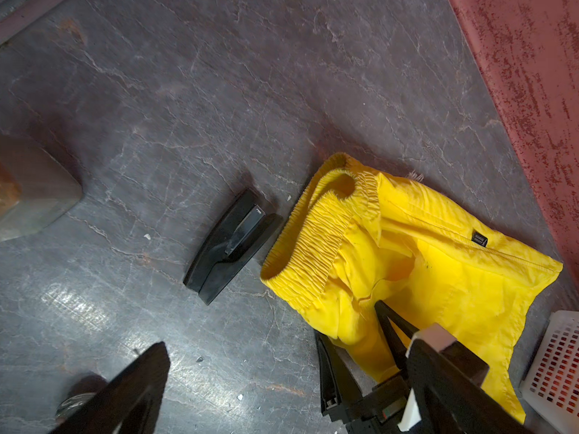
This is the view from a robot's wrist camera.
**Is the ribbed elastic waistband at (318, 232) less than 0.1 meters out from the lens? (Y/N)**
N

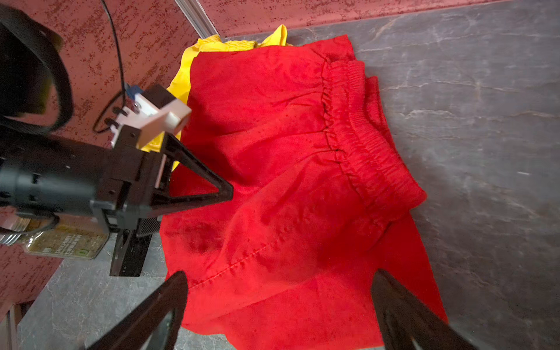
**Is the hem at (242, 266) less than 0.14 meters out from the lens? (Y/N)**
N

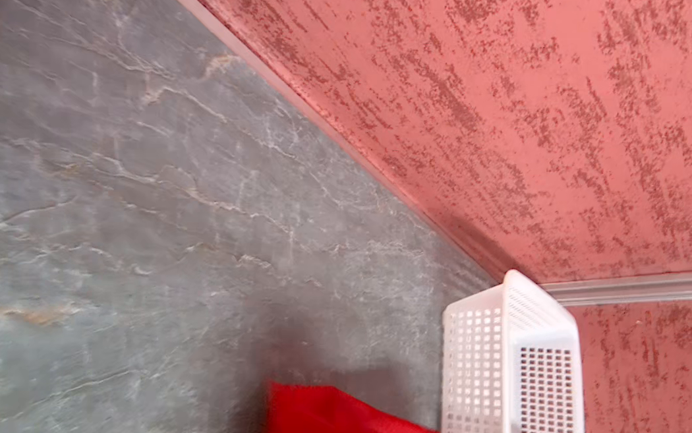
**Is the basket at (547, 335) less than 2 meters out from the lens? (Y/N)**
Y

